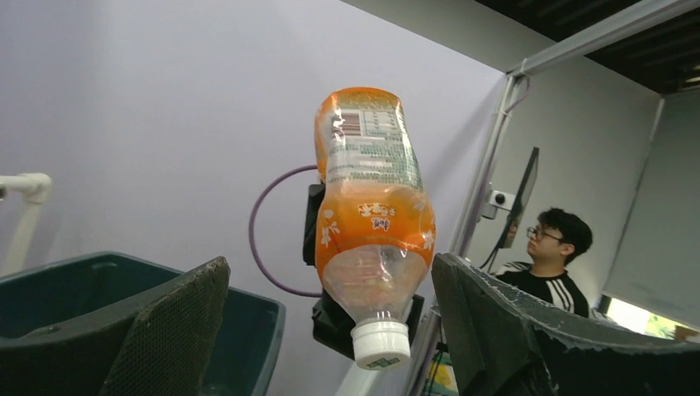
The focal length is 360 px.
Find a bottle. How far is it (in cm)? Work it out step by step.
Position in the image: (375, 223)
Edge pixels: (317, 228), (434, 228)
Apparent size = 434 - 317 = 117 px
Real size ~ 6.7 cm
Depth = focal length * real size / apparent size = 360 * 6.7 / 117 = 20.6 cm
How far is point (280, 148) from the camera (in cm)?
77.1
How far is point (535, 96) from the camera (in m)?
2.46
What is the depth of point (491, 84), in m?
0.82
